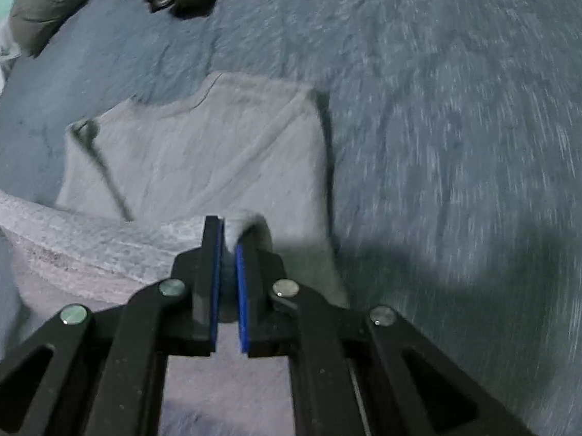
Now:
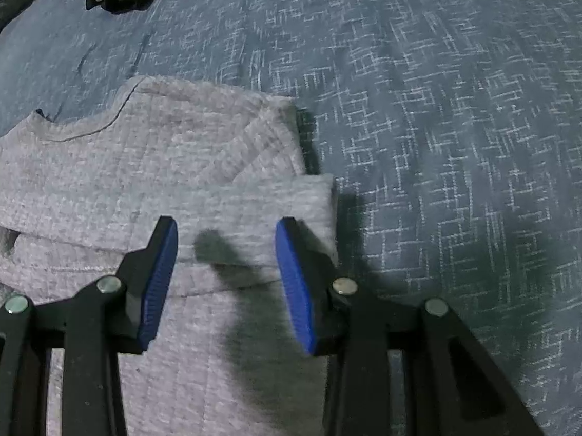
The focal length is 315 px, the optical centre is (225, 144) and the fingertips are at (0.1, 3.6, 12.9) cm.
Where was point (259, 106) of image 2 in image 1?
[296, 91]
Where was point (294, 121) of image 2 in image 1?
[316, 100]
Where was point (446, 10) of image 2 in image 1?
[417, 21]
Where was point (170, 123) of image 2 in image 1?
[242, 102]
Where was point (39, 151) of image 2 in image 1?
[139, 125]
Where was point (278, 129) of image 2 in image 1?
[306, 105]
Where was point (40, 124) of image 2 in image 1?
[137, 106]
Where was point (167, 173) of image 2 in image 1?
[241, 134]
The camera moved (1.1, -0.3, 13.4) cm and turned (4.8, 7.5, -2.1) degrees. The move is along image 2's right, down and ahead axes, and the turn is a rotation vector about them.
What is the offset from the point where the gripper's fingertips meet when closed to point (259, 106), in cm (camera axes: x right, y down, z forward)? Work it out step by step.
Match in image 1: (296, 91)
Lens distortion: small
Without the rotation = (296, 91) rotated by (-4.8, -7.5, 2.1) degrees = (255, 120)
Shift in y = 120 - 106 = 14 px
Pixels from centre = 120 - 144 = -24 px
Depth = (focal length * move down - pixels from centre * move ahead) / shift = (315 * (-0.3) - (-24) * 13.4) / 14 = (-94.5 - (-321.6)) / 14 = 227.1 / 14 = 16.2 cm
Right of the camera = (x - centre x) * depth / focal length = (259 - 225) * 16.2 / 315 = 1.7 cm
Down from the camera = (y - centre y) * depth / focal length = (106 - 144) * 16.2 / 315 = -2.0 cm
From the fingertips = (right, down, depth) - fingertips = (1.7, -2.0, 16.2) - (0.1, 3.6, 12.9) = (1.6, -5.6, 3.3) cm
Would the fingertips close on that exact spot? no
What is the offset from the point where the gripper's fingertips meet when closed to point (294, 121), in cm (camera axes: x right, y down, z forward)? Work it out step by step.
Match in image 1: (316, 100)
Lens distortion: too large to triangulate
Depth ≈ 15.9 cm
Right of the camera = (x - centre x) * depth / focal length = (294 - 225) * 15.9 / 315 = 3.5 cm
Down from the camera = (y - centre y) * depth / focal length = (121 - 144) * 15.9 / 315 = -1.2 cm
From the fingertips = (right, down, depth) - fingertips = (3.5, -1.2, 15.9) - (0.1, 3.6, 12.9) = (3.4, -4.8, 3.0) cm
Would the fingertips close on that exact spot? no
